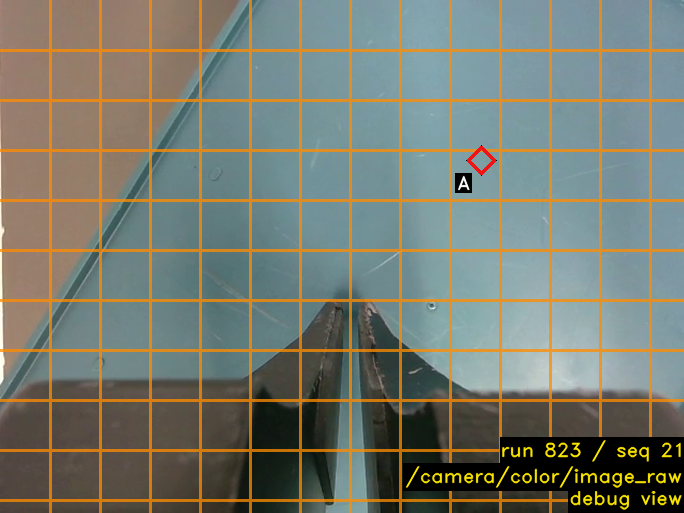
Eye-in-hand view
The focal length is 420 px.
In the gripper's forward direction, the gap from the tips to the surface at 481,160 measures 4.7 centimetres.
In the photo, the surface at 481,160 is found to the right of the gripper.
